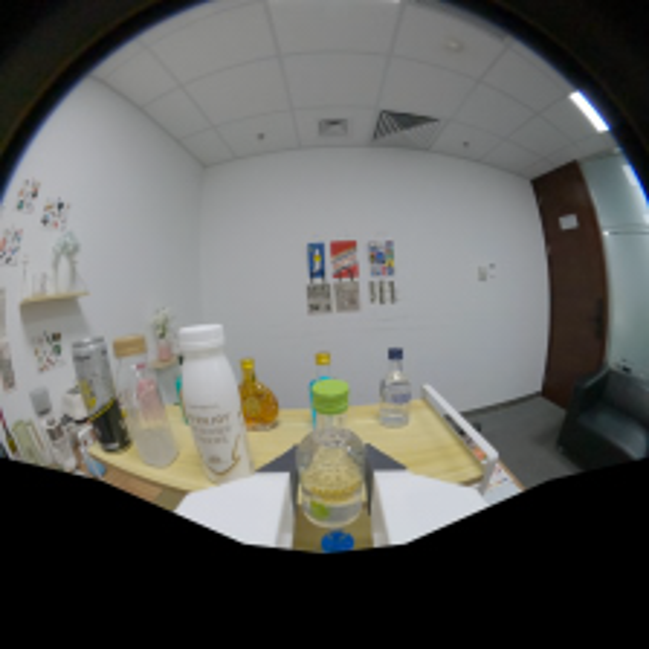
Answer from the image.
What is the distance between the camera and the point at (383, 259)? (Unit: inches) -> About 77.0 in.
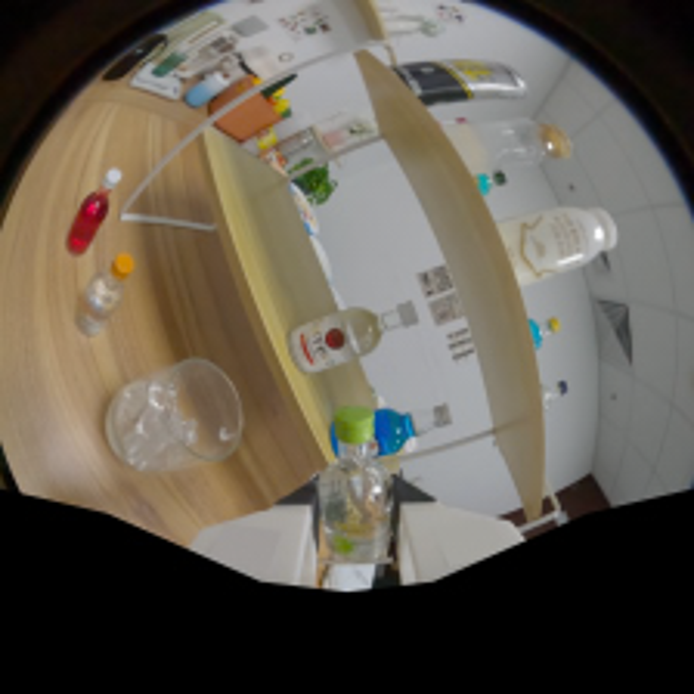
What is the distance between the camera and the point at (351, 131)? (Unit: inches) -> About 42.1 in.
